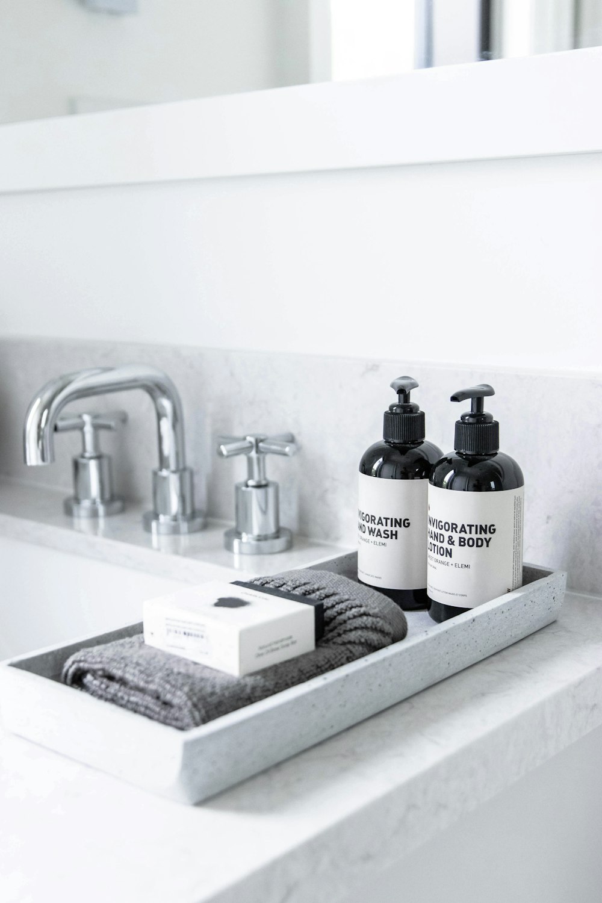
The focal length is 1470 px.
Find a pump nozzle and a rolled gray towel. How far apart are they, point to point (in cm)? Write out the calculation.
Pump nozzle: pixel (475, 422), depth ≈ 116.9 cm
Rolled gray towel: pixel (227, 693), depth ≈ 98.3 cm
Offset across the image ≈ 26.3 cm
Depth offset = 116.9 - 98.3 = 18.6 cm
Total distance = sqrt(offset across the image^2 + depth offset^2) = sqrt(26.3^2 + 18.6^2) = 32.2 cm
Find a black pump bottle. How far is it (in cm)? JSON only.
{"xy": [474, 516], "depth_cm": 116.1}
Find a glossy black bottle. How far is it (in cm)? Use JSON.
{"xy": [474, 465], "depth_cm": 116.7}
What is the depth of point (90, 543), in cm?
156.4
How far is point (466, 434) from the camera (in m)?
1.169
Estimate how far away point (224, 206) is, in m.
1.533
